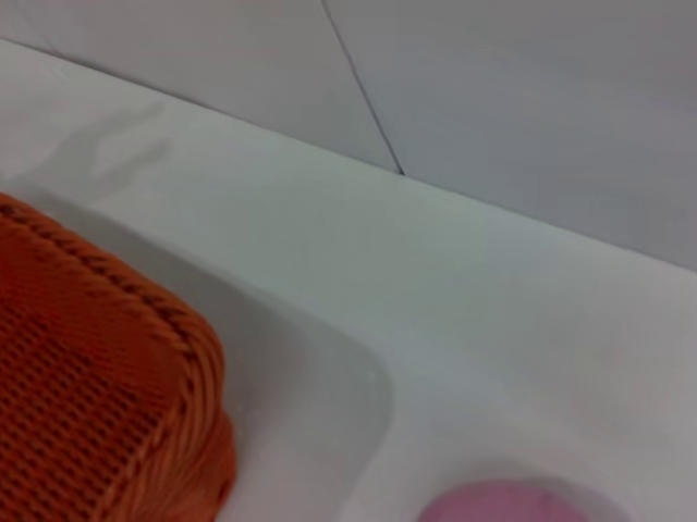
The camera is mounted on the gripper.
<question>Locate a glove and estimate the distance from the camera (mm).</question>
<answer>Glove not found</answer>
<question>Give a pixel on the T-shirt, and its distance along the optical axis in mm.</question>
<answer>Not in this picture</answer>
